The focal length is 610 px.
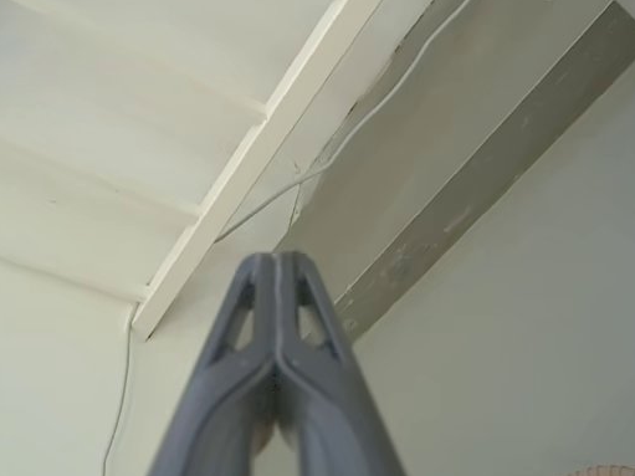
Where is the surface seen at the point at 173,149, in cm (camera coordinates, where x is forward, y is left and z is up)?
(99.8, 24.0, 14.8)

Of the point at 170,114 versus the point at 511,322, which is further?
the point at 170,114

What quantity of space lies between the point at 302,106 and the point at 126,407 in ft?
1.86

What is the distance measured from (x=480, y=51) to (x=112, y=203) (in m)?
0.60

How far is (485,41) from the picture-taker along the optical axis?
28.79 inches

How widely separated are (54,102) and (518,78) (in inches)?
26.55

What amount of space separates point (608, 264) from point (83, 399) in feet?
2.49

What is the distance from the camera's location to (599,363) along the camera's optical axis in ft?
1.79

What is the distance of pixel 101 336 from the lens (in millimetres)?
948

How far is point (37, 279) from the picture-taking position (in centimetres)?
90.1

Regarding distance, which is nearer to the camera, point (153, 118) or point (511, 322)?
point (511, 322)

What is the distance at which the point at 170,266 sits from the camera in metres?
0.90

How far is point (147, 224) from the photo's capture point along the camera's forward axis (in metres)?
0.99

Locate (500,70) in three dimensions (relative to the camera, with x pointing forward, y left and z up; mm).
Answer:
(687, -201, 185)

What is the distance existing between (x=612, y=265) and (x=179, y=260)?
56.7 centimetres

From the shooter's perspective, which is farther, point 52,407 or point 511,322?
point 52,407

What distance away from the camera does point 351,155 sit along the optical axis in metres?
0.91

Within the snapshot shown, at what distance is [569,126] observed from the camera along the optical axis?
0.67 meters

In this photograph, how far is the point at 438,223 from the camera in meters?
0.73

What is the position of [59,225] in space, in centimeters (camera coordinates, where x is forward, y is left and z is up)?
(91.8, 40.3, 1.9)

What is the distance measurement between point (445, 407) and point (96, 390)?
1.832ft
